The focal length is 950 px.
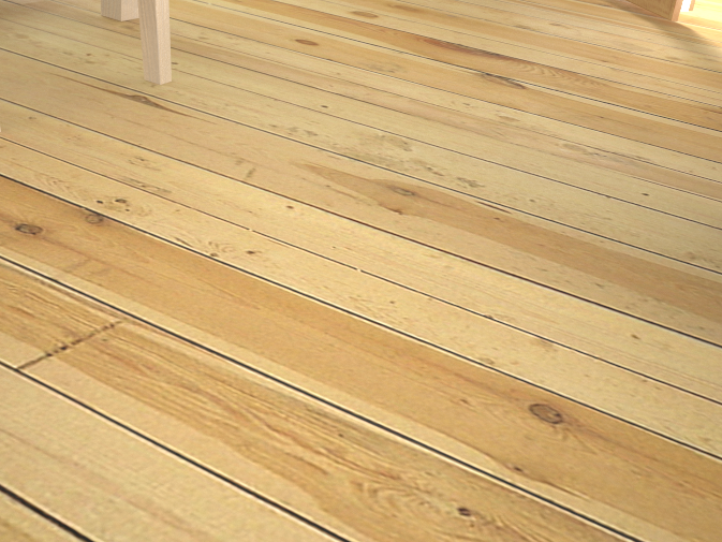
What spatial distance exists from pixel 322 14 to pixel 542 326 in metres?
1.20

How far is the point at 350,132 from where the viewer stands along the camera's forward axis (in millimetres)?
1279

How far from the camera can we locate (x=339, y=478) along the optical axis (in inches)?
25.5

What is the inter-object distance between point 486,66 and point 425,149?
482 mm

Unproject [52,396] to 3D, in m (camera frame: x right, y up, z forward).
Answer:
(-0.23, -0.09, 0.69)

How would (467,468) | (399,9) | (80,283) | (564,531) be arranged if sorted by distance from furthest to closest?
(399,9) → (80,283) → (467,468) → (564,531)

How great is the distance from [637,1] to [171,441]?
1922 millimetres

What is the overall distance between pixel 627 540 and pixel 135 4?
4.51 ft

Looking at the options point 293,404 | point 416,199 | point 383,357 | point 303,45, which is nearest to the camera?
point 293,404

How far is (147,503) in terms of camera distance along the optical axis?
603mm

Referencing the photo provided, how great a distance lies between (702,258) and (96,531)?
72cm

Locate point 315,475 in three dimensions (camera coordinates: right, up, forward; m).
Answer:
(-0.03, -0.14, 0.65)

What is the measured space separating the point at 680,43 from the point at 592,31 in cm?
18

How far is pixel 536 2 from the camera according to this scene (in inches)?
88.0

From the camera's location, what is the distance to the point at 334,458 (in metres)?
0.67

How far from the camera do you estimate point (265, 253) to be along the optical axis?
0.93m

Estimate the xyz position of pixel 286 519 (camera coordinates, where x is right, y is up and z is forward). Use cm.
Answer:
(-5, -16, 61)

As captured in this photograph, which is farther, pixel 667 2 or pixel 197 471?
pixel 667 2

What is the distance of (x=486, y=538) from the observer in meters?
0.61

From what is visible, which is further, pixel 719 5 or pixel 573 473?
pixel 719 5

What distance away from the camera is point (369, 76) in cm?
153

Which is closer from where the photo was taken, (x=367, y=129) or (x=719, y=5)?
(x=367, y=129)

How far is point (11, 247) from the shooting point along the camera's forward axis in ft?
2.90
